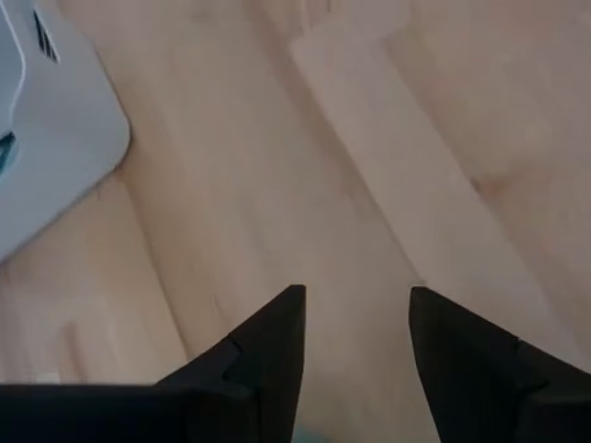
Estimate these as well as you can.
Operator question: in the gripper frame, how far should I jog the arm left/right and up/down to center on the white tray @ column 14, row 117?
170 millimeters left and 40 millimeters up.
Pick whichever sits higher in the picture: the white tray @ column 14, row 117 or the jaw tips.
The white tray @ column 14, row 117.
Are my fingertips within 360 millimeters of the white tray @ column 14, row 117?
Yes.
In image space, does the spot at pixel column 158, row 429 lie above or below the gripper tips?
Below.
